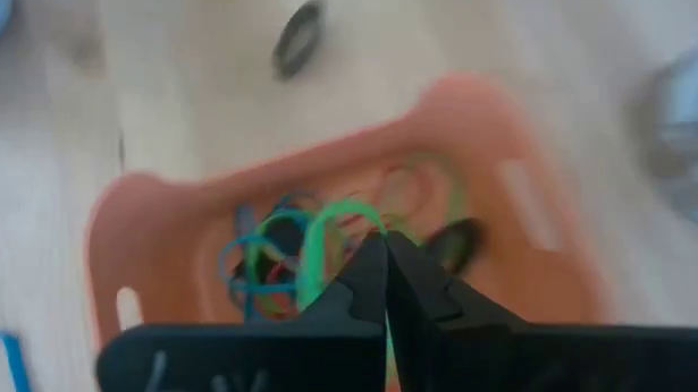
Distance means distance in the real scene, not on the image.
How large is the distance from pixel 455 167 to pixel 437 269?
160mm

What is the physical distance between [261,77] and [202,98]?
4.7 cm

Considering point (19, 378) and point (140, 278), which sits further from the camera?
point (19, 378)

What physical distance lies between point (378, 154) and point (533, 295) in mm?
119

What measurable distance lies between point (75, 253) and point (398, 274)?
9.81 inches

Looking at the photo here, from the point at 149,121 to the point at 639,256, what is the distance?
35.1cm

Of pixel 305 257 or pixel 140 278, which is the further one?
pixel 305 257

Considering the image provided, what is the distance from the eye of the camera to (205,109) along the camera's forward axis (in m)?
0.271

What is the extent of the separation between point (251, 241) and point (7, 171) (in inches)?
7.46

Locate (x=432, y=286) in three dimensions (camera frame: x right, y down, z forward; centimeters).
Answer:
(1.7, 1.8, 7.4)

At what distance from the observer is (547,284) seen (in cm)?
18.0

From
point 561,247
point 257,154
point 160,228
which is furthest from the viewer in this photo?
point 257,154

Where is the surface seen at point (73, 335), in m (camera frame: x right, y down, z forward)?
(-0.172, 0.088, 0.224)

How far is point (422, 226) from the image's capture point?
0.242 metres

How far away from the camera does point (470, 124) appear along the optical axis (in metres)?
0.200

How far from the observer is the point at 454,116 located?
0.658ft

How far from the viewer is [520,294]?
20.0cm

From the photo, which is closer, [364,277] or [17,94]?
[364,277]

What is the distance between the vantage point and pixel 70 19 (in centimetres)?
29.2

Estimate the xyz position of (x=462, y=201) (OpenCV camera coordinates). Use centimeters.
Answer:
(7.4, 0.3, 24.0)

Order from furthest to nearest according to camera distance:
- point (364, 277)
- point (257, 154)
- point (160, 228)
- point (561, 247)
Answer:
point (257, 154)
point (160, 228)
point (561, 247)
point (364, 277)

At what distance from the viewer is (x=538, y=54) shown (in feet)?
0.937

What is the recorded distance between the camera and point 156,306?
193 millimetres
